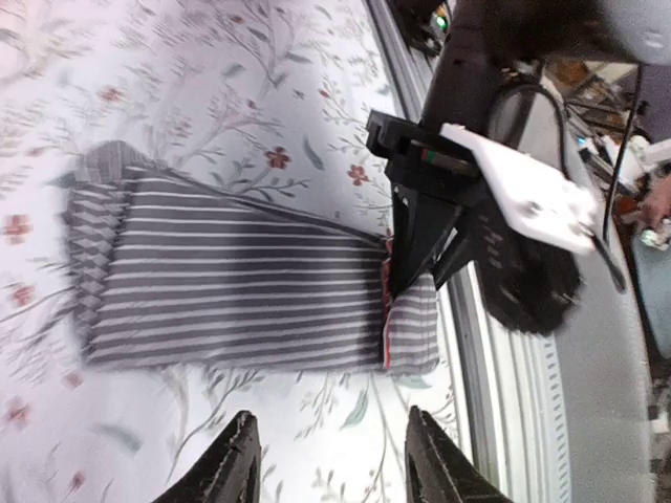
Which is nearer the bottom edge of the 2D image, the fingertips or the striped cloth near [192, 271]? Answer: the fingertips
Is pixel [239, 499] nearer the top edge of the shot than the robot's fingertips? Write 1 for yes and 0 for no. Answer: 0
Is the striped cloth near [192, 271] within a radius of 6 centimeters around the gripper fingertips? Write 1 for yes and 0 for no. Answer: 0
